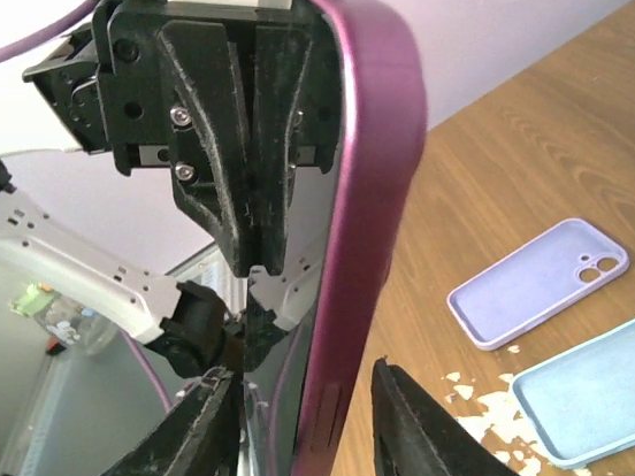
Nearer to camera: the lilac case at (572, 260), or the phone case at (595, 400)?
the phone case

Give me the longest visible dimension of the lilac case at (572, 260). [inches]
6.0 inches

